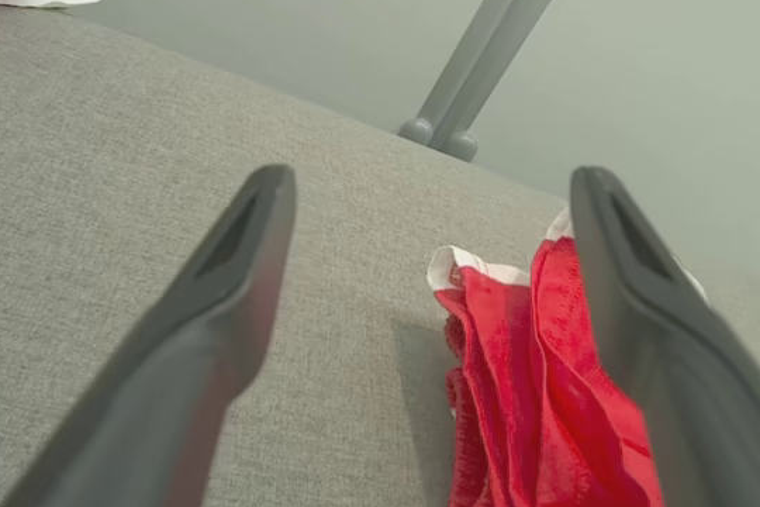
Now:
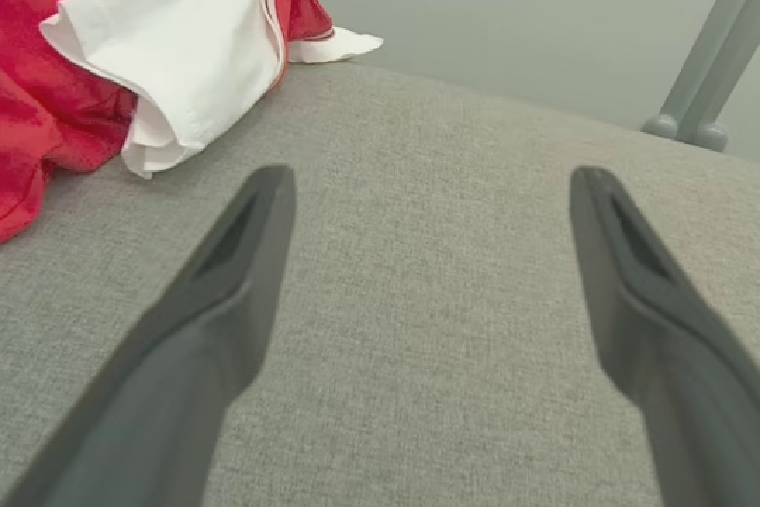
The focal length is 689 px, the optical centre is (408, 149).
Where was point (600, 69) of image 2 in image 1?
[363, 66]
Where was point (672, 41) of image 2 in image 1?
[432, 48]
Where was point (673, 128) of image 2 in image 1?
[428, 133]
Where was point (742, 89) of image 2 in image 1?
[493, 103]
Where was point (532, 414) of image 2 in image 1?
hidden
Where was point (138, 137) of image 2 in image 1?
out of view
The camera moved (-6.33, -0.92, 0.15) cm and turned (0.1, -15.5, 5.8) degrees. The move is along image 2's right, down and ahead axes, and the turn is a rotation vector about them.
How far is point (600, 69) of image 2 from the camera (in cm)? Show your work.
Same point in image 1: (363, 66)
Lens distortion: small
Corrected for the turn = (363, 66) rotated by (-0.1, 15.5, -5.8) degrees = (543, 61)
Shift in x = 543 - 600 = -57 px
Pixels from centre = 543 - 408 = 135 px
Depth = (focal length × move right - pixels from centre × move ahead) / shift = (689 × (-6.33) - 135 × 0.15) / (-57) = (-4361.37 - 20.25) / (-57) = -4381.62 / (-57) = 76.9 cm
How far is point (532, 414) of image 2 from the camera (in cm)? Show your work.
Same point in image 1: hidden, so can't triangulate
Depth ≈ 24.3 cm
